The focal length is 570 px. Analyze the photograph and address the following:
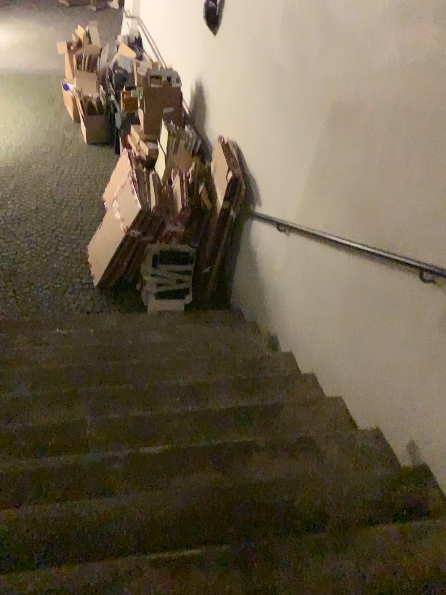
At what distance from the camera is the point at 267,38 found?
3744mm

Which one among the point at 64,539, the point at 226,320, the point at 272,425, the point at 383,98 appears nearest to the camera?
the point at 64,539

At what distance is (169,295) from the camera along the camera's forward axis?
4.70m

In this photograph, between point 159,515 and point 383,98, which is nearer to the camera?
point 159,515

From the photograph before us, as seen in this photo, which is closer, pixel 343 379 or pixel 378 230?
pixel 378 230

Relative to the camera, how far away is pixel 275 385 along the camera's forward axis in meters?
3.43

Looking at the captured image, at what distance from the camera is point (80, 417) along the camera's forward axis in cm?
286

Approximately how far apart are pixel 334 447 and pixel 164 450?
0.79m

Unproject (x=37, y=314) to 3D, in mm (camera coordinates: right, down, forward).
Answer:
(-1427, 133, 4410)

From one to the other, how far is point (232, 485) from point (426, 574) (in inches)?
30.6

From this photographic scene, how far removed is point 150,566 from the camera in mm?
1807

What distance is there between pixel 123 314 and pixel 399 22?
296 cm

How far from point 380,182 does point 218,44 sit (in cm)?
269

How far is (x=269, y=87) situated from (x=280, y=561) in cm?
292

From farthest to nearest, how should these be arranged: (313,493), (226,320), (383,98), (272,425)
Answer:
(226,320), (272,425), (383,98), (313,493)

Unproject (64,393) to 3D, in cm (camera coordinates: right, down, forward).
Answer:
(-86, 52, 312)

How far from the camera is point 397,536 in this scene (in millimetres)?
2033

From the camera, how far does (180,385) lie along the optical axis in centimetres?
333

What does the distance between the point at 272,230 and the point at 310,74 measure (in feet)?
3.48

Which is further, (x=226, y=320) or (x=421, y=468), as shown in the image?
(x=226, y=320)

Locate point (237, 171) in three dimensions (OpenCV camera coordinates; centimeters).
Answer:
(11, -95, 436)

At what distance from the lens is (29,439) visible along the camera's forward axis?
8.64 ft

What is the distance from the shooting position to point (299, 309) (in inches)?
140
